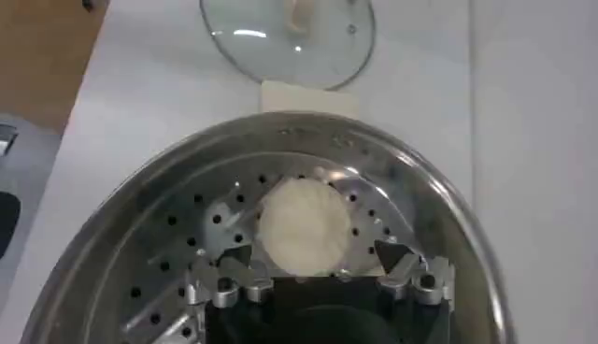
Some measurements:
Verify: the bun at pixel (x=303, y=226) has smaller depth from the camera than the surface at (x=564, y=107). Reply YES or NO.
YES
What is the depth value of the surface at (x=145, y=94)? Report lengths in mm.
394 mm
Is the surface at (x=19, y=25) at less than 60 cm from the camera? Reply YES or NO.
NO
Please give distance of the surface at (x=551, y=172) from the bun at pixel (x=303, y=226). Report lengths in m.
0.393 m
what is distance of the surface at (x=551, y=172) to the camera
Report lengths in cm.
40.8 cm
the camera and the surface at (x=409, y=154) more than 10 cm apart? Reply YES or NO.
YES
